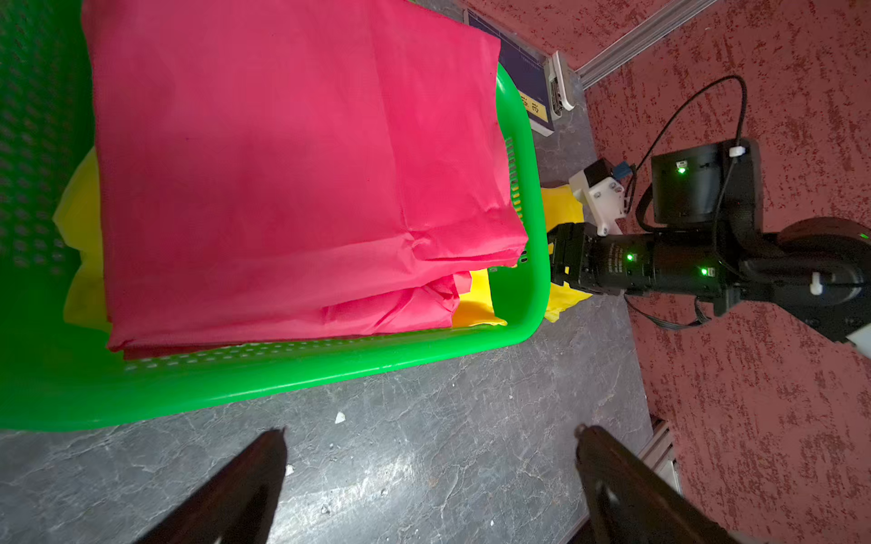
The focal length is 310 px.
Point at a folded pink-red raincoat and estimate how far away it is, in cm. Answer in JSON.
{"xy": [282, 164], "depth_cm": 15.7}
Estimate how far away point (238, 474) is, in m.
0.074
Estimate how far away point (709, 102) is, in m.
0.554
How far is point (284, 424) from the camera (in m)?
0.235
